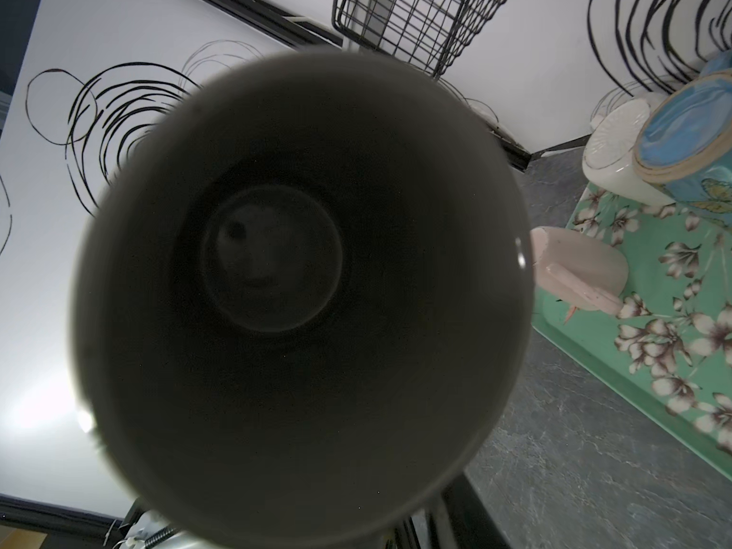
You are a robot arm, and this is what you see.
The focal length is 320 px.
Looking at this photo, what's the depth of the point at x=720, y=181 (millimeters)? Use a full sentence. The distance from the camera to the point at x=720, y=181 is 222 mm.
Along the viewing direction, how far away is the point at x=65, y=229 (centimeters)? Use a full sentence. The point at x=65, y=229 has a depth from the camera of 62.2 cm.
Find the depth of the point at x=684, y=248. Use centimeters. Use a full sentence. The point at x=684, y=248 sits 31.1 cm from the camera.
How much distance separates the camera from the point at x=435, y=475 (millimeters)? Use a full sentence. The distance from the camera to the point at x=435, y=475 is 63 mm.
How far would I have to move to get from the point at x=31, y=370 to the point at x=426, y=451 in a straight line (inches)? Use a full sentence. The point at x=426, y=451 lies at a distance from the point at x=31, y=370 of about 35.2 in.
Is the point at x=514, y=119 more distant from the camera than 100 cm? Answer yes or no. no
